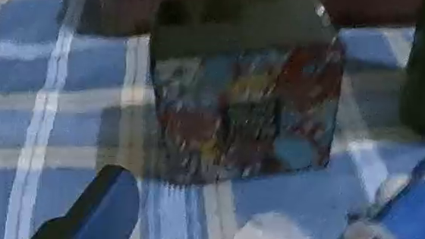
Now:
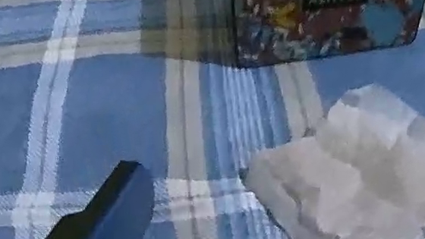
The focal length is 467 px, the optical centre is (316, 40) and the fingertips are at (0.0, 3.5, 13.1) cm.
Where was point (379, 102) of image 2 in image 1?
[279, 227]
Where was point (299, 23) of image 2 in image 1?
[221, 154]
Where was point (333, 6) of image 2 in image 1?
[249, 141]
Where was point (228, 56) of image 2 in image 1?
[165, 175]
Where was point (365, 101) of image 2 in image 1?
[267, 226]
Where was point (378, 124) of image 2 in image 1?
out of view
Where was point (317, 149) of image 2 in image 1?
out of view
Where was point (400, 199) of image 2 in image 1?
out of view
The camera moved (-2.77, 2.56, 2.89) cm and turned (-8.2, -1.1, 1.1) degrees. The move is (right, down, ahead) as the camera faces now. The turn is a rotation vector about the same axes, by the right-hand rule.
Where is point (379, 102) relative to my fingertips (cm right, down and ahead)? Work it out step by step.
Match in image 1: (279, 227)
Lens distortion: large, but it mostly cancels out here
Without the rotation = (279, 227) rotated by (8.2, 1.1, -1.1) degrees = (292, 154)
Disparity in x = 292 - 379 = -87 px
Pixels from centre = 292 - 316 = -24 px
Depth = (focal length * move right - pixels from centre * move ahead) / disparity = (467 * (-2.77) - (-24) * 2.89) / (-87) = (-1293.59 - (-69.36)) / (-87) = -1224.23 / (-87) = 14.1 cm
Right of the camera = (x - centre x) * depth / focal length = (379 - 316) * 14.1 / 467 = 1.9 cm
Down from the camera = (y - centre y) * depth / focal length = (102 - 40) * 14.1 / 467 = 1.9 cm
From the fingertips = (right, down, depth) - fingertips = (1.9, 1.9, 14.1) - (0.0, 3.5, 13.1) = (1.9, -1.6, 1.0) cm
Is that point where the fingertips would close? maybe
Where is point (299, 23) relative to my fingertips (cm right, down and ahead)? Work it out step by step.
Match in image 1: (221, 154)
Lens distortion: small
Without the rotation = (221, 154) rotated by (8.2, 1.1, -1.1) degrees = (234, 86)
Disparity in x = 234 - 299 = -65 px
Pixels from centre = 234 - 316 = -82 px
Depth = (focal length * move right - pixels from centre * move ahead) / disparity = (467 * (-2.77) - (-82) * 2.89) / (-65) = (-1293.59 - (-236.98)) / (-65) = -1056.61 / (-65) = 16.3 cm
Right of the camera = (x - centre x) * depth / focal length = (299 - 316) * 16.3 / 467 = -0.6 cm
Down from the camera = (y - centre y) * depth / focal length = (23 - 40) * 16.3 / 467 = -0.6 cm
From the fingertips = (right, down, depth) - fingertips = (-0.6, -0.6, 16.3) - (0.0, 3.5, 13.1) = (-0.6, -4.1, 3.2) cm
Is that point where the fingertips would close? no
